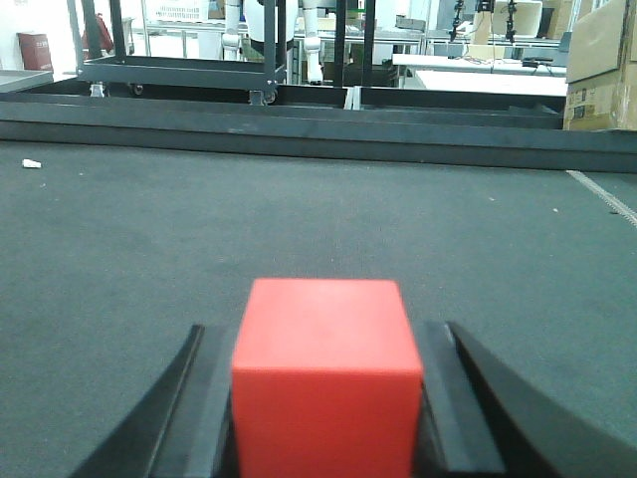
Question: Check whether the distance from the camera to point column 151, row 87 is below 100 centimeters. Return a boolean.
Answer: False

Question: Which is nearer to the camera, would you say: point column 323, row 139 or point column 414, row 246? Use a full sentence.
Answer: In the depth comparison of point column 323, row 139 and point column 414, row 246, the closer one is point column 414, row 246.

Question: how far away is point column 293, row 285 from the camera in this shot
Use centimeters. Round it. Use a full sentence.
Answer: From where the picture was taken, point column 293, row 285 is about 11 centimeters away.

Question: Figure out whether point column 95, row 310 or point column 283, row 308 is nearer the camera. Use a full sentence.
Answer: Of point column 95, row 310 and point column 283, row 308, the one nearer the lens is point column 283, row 308.

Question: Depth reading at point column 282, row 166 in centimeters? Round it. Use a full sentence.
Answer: From where the picture was taken, point column 282, row 166 is about 93 centimeters away.

